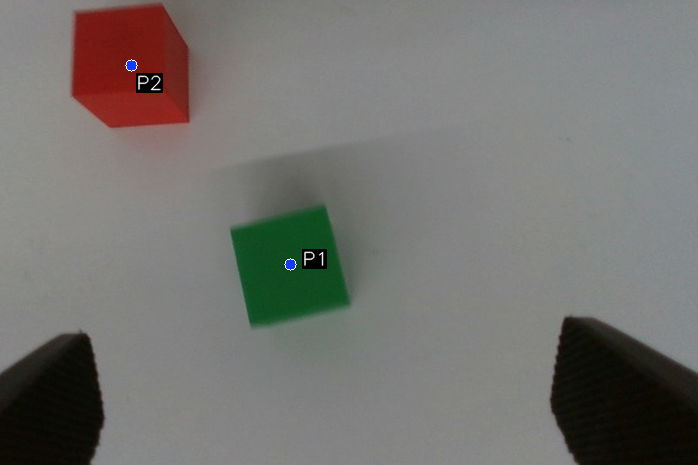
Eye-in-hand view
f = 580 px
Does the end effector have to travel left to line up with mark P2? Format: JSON {"result": true}
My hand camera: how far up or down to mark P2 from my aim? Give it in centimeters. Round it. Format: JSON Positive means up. {"up_cm": 5}
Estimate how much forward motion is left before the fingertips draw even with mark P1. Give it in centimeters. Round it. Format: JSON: {"result_cm": 16}
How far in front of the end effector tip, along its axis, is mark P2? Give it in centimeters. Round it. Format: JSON {"result_cm": 22}
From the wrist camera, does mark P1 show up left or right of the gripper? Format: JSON {"result": "left"}
